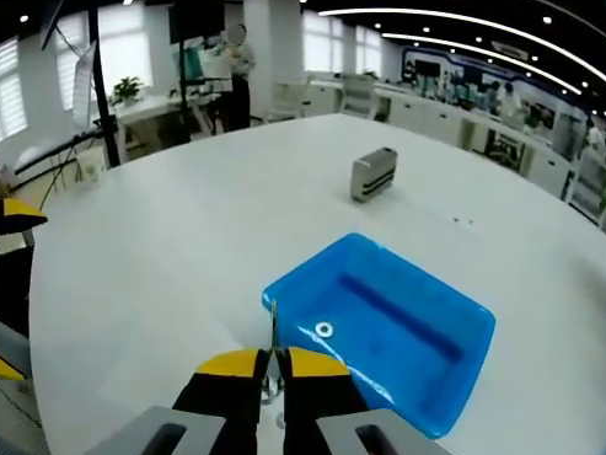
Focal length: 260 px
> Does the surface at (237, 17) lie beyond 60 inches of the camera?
yes
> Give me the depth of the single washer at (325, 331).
I'd estimate 22.0 centimeters.
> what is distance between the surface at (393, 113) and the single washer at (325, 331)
Somewhere around 272.6 centimeters.
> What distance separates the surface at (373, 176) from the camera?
Estimated at 40.0 centimeters.
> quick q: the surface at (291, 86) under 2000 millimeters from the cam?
no
